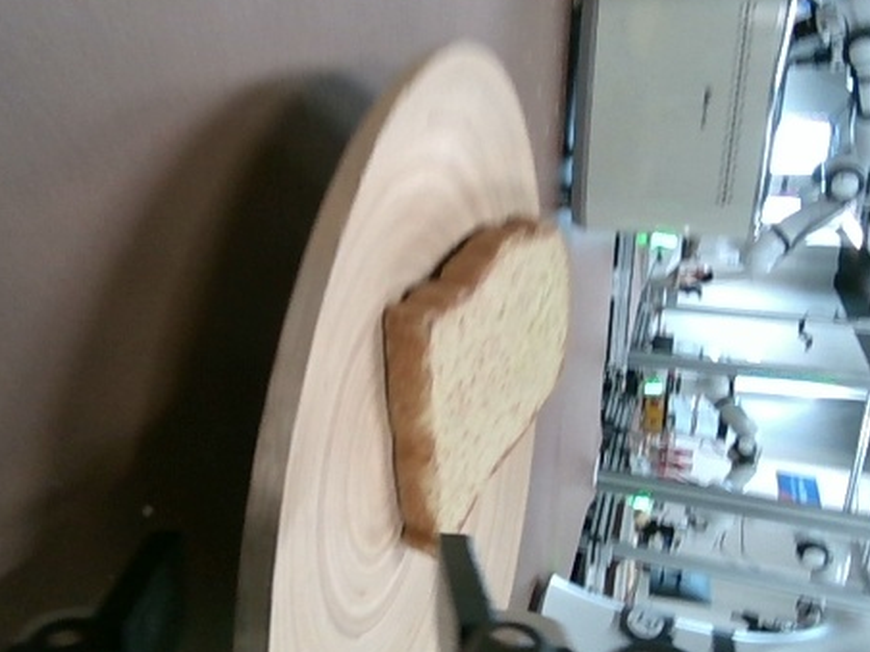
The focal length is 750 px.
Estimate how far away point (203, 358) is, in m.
0.195
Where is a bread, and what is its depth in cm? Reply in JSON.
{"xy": [476, 377], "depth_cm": 31.0}
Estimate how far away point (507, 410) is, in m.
0.354
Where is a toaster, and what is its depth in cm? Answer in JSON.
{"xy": [680, 99], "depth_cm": 66.9}
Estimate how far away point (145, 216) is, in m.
0.168
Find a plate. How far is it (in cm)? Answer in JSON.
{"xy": [351, 483], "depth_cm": 25.9}
